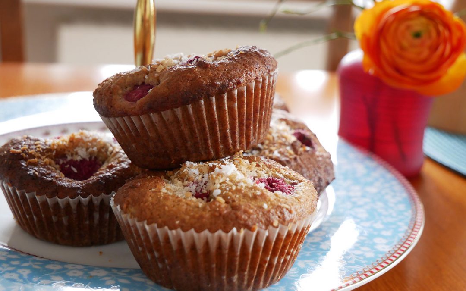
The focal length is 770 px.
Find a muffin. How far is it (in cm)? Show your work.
Pixel: (217, 222)
Opposite edges: (122, 229), (312, 217)
Span in the image = √((312 - 122)² + (229 - 217)²) = 190 px
Actual span ≈ 7.0 cm
Depth = focal length × actual span / span in the image = 770 × 7.0 / 190 = 28.4 cm
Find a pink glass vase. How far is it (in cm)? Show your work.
Pixel: (382, 116)
Opposite edges: (339, 64), (421, 165)
Span in the image = √((421 - 339)² + (165 - 64)²) = 130 px
Actual span ≈ 7.2 cm
Depth = focal length × actual span / span in the image = 770 × 7.2 / 130 = 42.6 cm
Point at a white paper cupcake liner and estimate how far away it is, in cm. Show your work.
Pixel: (212, 255)
Opposite edges: (131, 250), (295, 257)
Span in the image = √((295 - 131)² + (257 - 250)²) = 164 px
Actual span ≈ 6.0 cm
Depth = focal length × actual span / span in the image = 770 × 6.0 / 164 = 28.2 cm
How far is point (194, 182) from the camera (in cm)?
29.1
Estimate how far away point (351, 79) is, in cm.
42.8
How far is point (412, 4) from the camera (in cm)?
39.1
